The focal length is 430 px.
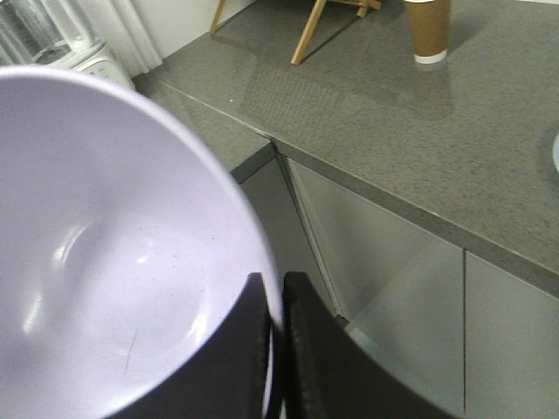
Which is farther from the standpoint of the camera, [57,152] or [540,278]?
[540,278]

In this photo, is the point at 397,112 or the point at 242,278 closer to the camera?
the point at 242,278

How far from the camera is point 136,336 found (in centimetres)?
16.4

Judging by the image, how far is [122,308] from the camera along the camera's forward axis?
16.7 centimetres

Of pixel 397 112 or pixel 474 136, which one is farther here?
pixel 397 112

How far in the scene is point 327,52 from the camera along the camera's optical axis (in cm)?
101.8

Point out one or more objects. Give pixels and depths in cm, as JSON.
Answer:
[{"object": "bowl", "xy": [105, 261], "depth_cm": 17.0}]

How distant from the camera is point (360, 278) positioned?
990mm

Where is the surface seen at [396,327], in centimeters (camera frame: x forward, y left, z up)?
(102.1, -27.2, -31.2)

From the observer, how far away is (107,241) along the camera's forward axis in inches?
6.67

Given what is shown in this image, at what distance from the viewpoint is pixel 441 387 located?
1047 mm

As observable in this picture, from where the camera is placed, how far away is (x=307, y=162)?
799 mm

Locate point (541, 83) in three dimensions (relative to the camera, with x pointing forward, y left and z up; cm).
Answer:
(71.7, -43.0, 18.5)

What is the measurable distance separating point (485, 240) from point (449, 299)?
0.227 m

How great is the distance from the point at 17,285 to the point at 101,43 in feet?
3.238

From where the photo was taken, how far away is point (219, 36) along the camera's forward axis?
4.240ft

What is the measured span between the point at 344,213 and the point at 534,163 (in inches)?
12.94

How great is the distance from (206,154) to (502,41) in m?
0.888
